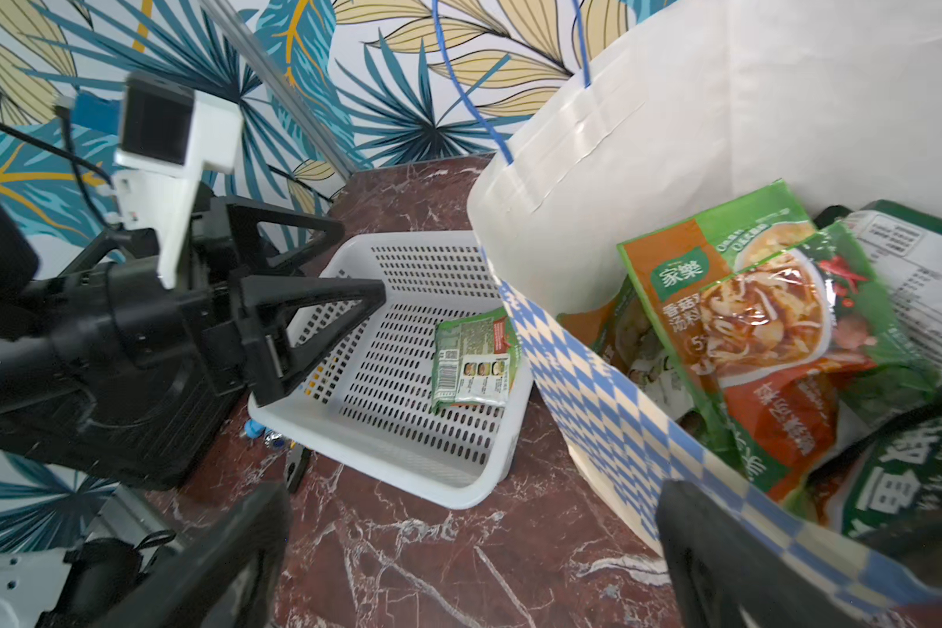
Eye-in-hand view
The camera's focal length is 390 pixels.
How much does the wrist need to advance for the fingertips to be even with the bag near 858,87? 8.4in or so.
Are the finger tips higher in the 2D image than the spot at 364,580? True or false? True.
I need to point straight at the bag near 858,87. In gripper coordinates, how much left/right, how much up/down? Shift 9.6in to the right and 3.0in up.
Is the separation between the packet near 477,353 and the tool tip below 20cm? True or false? false
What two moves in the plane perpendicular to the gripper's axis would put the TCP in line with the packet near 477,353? You'd move 0.2in to the right and 8.4in down.
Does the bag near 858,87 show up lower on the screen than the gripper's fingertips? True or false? False.
